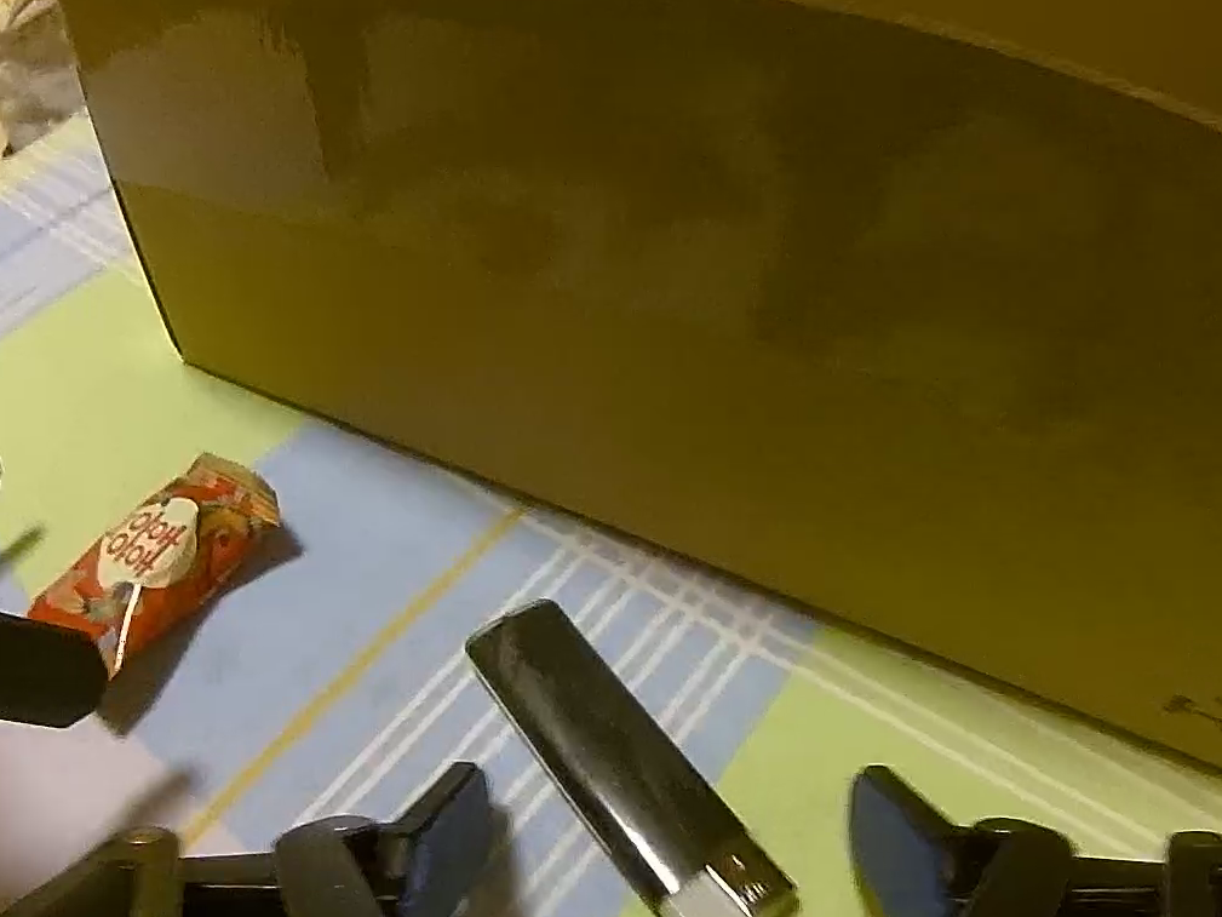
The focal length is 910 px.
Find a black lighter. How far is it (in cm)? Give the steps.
Pixel: (626, 781)
Endpoints: (580, 819), (673, 744)
Span in pixels = √((673 - 580)² + (819 - 744)²) = 119 px
Actual span ≈ 2.3 cm
Depth = focal length × actual span / span in pixels = 910 × 2.3 / 119 = 17.6 cm
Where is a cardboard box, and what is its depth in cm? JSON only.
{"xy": [853, 309], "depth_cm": 13.3}
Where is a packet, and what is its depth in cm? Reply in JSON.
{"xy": [167, 559], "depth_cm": 18.1}
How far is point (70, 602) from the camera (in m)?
0.175
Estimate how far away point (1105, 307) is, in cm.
11.2
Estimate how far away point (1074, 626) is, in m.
0.162
